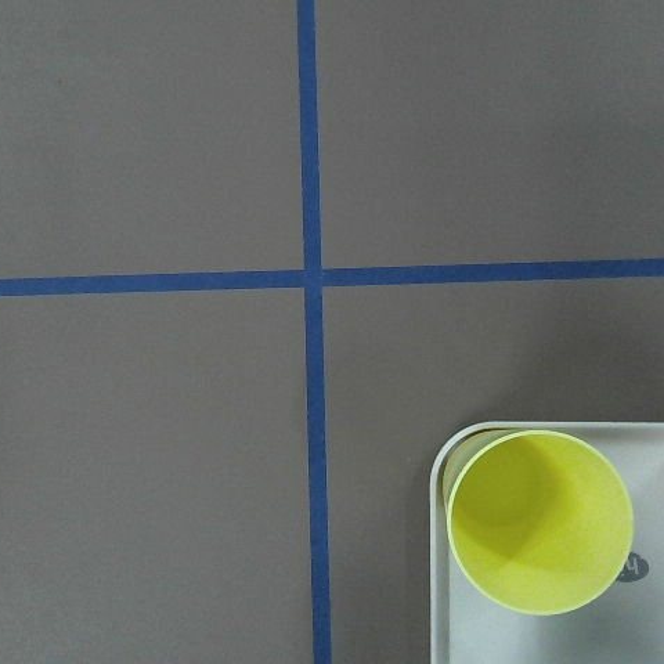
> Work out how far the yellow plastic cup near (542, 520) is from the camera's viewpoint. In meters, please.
The distance from the camera to the yellow plastic cup near (542, 520) is 0.334 m.
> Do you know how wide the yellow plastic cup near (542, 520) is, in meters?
Width-wise, the yellow plastic cup near (542, 520) comes in at 0.093 m.
